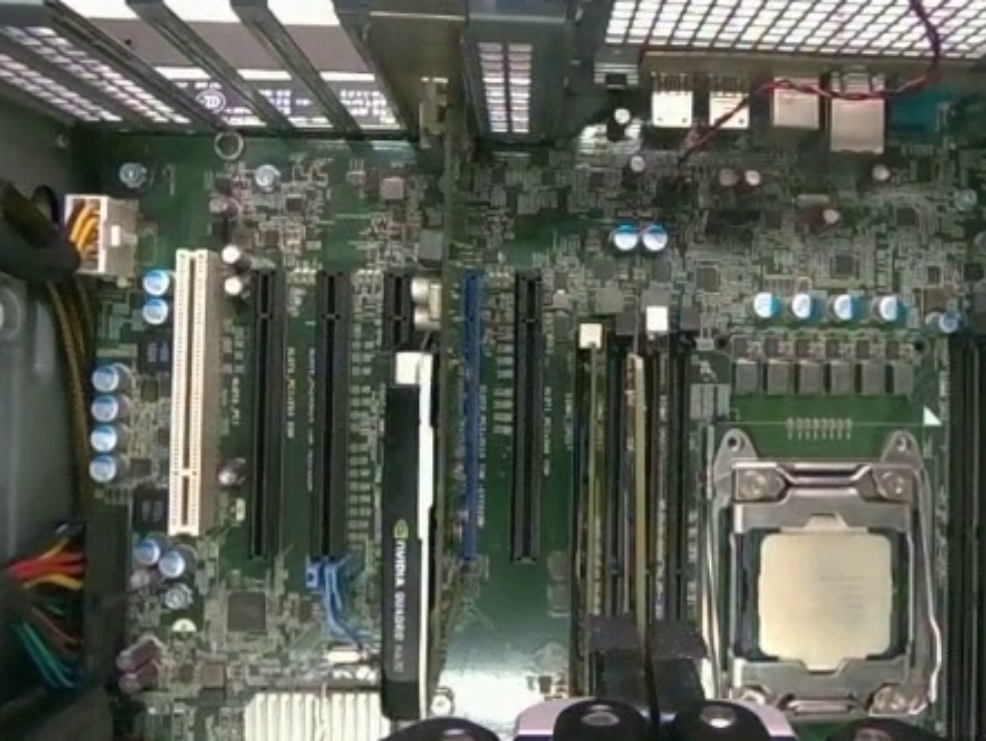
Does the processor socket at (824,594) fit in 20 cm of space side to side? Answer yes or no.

yes

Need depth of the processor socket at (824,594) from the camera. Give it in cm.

28.1

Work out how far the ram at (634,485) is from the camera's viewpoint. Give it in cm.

28.3

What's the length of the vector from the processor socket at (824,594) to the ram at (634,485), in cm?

7.0

